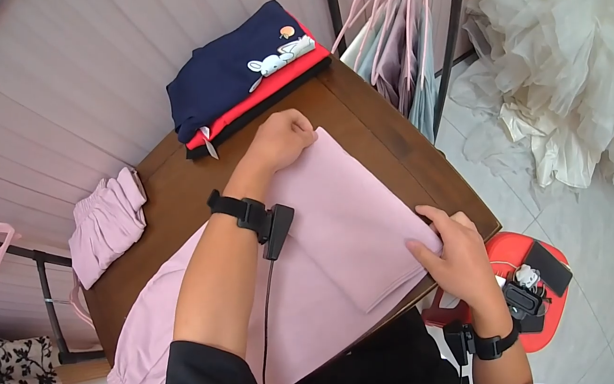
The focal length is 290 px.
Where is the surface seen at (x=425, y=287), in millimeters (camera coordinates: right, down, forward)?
(156, 125, 349)

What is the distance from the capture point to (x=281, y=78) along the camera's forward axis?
1.498 feet

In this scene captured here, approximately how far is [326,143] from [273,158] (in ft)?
0.382

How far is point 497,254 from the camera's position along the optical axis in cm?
59.1

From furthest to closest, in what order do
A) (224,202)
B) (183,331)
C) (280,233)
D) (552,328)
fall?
(552,328) → (280,233) → (224,202) → (183,331)

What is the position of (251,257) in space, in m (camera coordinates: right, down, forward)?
(-0.060, 0.070, 0.306)

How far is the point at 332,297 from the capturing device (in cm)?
36.7

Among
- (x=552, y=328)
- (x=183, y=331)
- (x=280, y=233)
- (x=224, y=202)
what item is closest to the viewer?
(x=183, y=331)

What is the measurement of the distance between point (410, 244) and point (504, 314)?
0.506 ft

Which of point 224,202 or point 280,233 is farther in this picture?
point 280,233

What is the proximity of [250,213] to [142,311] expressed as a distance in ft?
1.086

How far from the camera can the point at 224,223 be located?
0.300 meters

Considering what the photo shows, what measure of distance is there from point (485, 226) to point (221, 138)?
0.449 meters

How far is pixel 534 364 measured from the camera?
0.772 m

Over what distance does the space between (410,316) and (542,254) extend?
0.723m

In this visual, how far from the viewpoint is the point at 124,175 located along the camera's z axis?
528 mm

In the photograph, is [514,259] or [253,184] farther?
[514,259]

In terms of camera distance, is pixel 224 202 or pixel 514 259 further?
pixel 514 259

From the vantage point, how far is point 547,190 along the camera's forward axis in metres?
0.911

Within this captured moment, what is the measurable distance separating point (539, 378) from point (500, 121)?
3.786 ft

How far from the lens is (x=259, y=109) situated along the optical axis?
48.9cm

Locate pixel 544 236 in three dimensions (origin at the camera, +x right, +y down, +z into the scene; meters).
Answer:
(1.003, 0.164, 0.921)

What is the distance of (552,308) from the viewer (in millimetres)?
486
